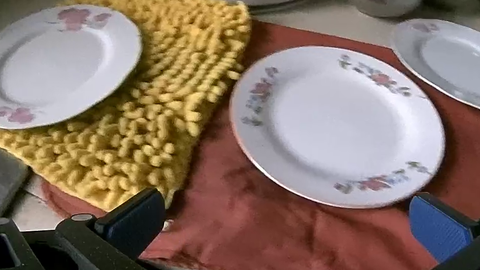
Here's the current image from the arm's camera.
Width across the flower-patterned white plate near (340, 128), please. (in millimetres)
172 mm
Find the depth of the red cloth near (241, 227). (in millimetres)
226 mm
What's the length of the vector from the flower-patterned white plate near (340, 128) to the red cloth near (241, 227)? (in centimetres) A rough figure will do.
12 cm
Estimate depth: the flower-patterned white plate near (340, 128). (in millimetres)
302 mm
